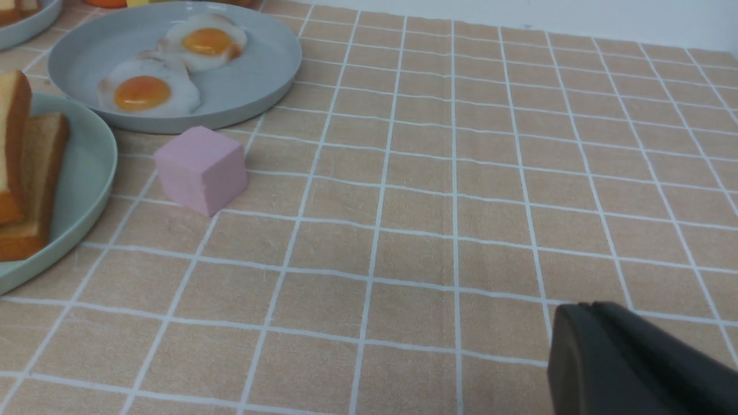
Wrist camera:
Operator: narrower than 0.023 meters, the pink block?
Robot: no
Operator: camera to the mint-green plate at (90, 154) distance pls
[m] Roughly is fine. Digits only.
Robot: 0.33
